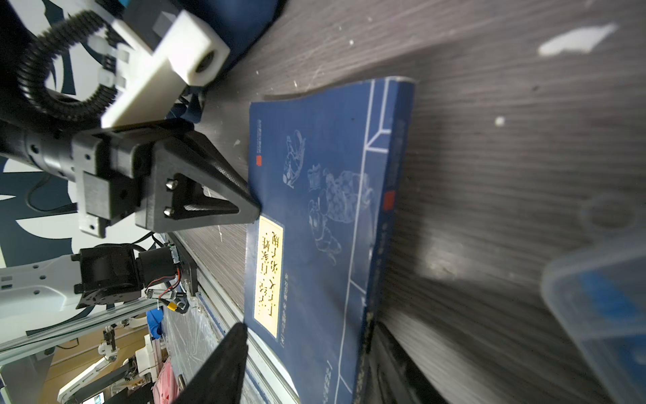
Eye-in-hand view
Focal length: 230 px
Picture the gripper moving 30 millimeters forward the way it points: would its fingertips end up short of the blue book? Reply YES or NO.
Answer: YES
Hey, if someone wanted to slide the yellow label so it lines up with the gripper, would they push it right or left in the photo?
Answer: right
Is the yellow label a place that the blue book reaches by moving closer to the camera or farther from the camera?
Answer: farther
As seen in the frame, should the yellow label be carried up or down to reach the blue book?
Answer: up
